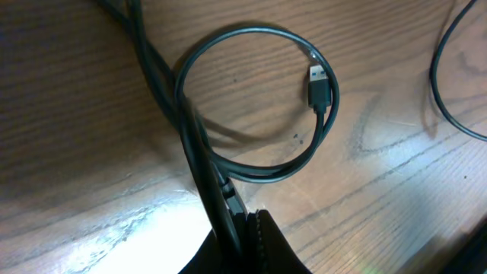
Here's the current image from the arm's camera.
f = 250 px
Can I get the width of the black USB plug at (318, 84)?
15 mm

